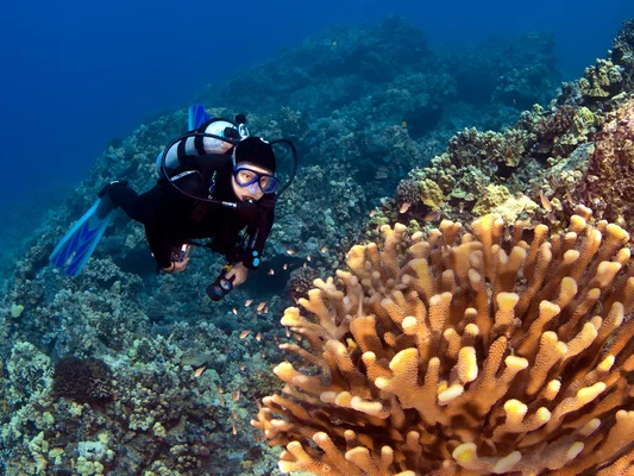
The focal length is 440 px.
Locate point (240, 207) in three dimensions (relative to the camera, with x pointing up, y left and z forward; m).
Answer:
(0.29, 0.73, 4.25)

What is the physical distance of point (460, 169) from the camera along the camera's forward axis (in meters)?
6.25

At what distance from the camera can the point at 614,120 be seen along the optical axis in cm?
347

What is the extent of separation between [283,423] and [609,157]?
289 centimetres

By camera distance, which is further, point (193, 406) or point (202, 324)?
point (202, 324)

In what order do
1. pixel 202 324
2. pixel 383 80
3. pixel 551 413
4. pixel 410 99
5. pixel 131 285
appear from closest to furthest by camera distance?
pixel 551 413 < pixel 202 324 < pixel 131 285 < pixel 410 99 < pixel 383 80

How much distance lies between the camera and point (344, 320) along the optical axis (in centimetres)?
241

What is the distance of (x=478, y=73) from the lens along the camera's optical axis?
2614 cm

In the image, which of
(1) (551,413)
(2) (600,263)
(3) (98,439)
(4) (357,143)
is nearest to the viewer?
(1) (551,413)

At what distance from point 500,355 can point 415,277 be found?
0.66 metres

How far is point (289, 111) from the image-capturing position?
56.9ft

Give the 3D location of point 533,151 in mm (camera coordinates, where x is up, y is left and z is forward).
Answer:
(1264, -3172, 6439)

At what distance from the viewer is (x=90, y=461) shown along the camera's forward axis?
5460mm

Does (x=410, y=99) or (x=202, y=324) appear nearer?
(x=202, y=324)

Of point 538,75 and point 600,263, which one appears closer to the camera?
point 600,263

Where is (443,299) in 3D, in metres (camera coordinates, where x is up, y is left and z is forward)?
(-0.27, -0.56, 1.94)

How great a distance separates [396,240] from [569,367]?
1.21 meters

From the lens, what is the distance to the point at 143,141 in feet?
62.1

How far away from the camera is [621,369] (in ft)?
6.17

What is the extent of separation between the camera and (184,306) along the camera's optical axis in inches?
435

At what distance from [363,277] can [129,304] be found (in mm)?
9153

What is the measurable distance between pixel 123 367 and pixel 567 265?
242 inches

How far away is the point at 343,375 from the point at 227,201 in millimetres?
2614
